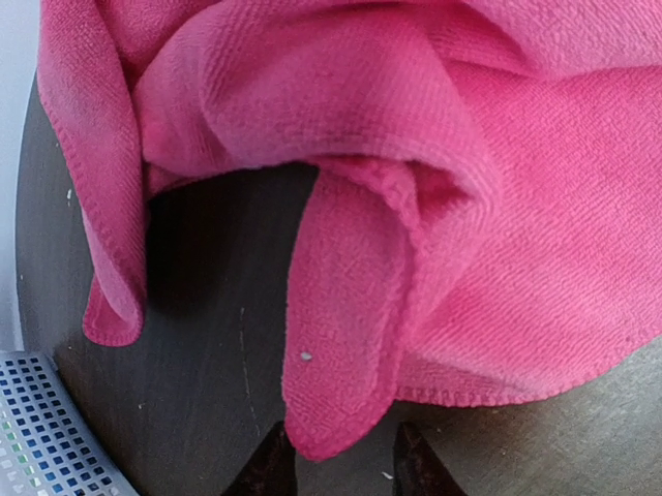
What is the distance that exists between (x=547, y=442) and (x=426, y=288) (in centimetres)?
6.4

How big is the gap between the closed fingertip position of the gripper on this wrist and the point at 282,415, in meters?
0.033

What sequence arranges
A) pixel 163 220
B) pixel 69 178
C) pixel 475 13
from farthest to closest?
pixel 69 178
pixel 163 220
pixel 475 13

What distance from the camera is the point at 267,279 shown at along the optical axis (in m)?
0.110

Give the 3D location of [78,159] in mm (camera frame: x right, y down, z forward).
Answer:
(-82, -31, 85)

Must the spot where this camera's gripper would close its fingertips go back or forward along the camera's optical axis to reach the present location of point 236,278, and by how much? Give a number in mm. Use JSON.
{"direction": "forward", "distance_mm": 23}

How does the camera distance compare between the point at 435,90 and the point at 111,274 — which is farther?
the point at 111,274

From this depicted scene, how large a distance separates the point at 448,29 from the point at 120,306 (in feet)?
0.479

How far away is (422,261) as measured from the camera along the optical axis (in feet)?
0.203

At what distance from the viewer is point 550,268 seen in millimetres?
69

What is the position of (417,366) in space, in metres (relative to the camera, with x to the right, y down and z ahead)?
(0.020, 0.027, 0.084)

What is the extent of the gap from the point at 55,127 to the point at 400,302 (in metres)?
0.117

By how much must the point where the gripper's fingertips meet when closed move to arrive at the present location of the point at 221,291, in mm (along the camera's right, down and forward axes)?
(-44, -41, 28)

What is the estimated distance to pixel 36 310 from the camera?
0.849 ft

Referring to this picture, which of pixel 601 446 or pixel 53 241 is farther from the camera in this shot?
pixel 53 241

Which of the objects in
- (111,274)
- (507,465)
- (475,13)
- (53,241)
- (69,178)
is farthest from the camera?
(53,241)

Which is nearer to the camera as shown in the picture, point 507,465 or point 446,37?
point 446,37

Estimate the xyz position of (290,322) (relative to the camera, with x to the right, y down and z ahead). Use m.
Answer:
(-0.013, 0.017, 0.093)

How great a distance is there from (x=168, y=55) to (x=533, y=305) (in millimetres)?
108

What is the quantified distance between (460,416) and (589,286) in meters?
0.050

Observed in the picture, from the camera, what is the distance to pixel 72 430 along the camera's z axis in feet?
0.683

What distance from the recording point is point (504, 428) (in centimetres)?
8.3

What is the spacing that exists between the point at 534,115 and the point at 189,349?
0.483 ft

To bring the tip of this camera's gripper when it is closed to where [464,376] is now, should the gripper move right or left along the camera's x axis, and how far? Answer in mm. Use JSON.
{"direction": "right", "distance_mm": 31}

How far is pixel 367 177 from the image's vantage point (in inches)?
2.24

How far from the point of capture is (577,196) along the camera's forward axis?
0.212 feet

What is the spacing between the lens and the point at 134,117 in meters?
0.087
